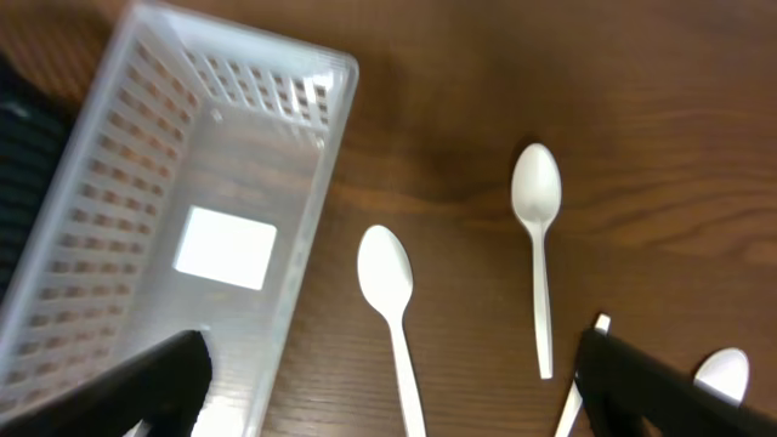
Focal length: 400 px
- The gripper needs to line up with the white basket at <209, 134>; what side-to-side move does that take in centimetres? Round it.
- 13 centimetres to the left.
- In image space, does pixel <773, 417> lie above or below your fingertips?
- In the image, pixel <773, 417> is below the fingertips.
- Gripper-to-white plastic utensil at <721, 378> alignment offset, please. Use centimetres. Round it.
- Move 25 centimetres to the right and 16 centimetres down.
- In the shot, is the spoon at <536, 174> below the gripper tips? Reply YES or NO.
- NO.
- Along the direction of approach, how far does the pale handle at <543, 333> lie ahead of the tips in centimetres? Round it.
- 15 centimetres ahead.
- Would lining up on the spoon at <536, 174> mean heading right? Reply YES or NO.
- YES
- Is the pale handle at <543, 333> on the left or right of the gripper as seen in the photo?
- Right, as far as I can tell.
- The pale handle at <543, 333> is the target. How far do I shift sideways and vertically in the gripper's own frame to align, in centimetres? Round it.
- In the end effector's frame, pointing the fingers straight at the pale handle at <543, 333> calls for a shift of 11 centimetres to the right and 12 centimetres down.
